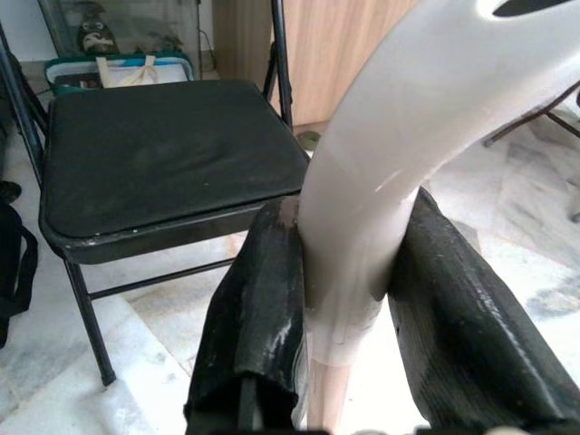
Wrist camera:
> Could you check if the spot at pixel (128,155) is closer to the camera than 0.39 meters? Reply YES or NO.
NO.
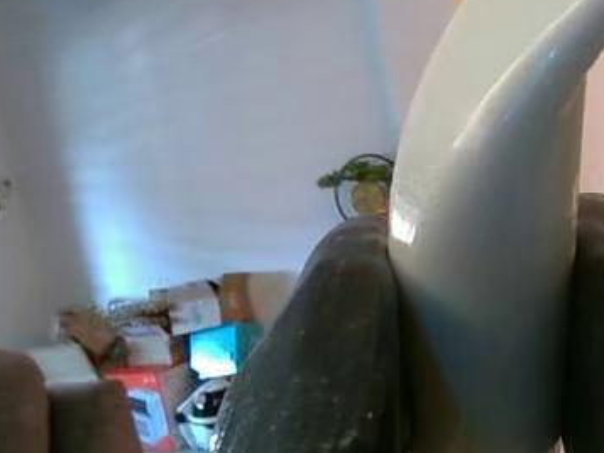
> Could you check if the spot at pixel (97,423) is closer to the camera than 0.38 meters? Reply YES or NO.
NO.
